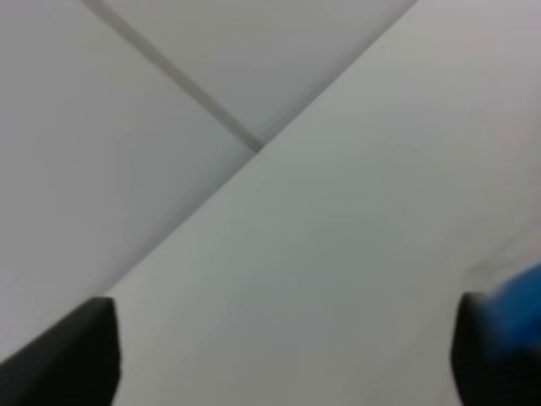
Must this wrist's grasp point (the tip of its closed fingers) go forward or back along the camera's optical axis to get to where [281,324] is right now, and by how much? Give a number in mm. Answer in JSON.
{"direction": "forward", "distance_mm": 205}

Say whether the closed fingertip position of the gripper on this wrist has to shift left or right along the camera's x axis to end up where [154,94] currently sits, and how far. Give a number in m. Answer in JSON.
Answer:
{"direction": "left", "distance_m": 0.108}

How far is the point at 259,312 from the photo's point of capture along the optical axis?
34.7cm

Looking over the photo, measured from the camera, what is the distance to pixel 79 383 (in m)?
0.106

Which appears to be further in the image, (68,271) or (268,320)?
(68,271)

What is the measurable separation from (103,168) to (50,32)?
116 mm

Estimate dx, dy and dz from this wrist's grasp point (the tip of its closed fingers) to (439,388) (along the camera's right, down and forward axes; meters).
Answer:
(0.072, 0.054, 0.115)

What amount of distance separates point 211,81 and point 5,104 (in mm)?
166

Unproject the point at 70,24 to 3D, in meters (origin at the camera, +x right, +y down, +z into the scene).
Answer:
(-0.160, -0.142, 0.404)

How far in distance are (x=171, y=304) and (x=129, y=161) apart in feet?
0.440

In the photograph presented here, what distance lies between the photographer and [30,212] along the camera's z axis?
448mm

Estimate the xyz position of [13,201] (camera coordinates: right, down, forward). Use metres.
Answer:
(-0.223, -0.004, 0.440)

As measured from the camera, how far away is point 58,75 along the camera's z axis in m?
0.415

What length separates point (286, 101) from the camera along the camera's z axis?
0.486m

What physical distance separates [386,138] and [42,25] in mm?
277

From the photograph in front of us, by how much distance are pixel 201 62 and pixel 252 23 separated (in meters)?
0.055

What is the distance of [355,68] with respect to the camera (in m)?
0.468

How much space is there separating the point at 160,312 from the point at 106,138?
156mm

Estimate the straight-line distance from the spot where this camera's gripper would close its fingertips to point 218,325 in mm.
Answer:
251

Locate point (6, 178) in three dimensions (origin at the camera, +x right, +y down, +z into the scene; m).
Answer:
(-0.224, -0.023, 0.431)

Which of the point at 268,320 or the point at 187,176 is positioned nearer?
the point at 268,320

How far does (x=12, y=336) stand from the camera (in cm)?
49.0

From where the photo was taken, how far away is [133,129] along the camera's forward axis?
17.68 inches

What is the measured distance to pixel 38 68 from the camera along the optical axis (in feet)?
1.341

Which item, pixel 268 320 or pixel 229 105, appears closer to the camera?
pixel 268 320
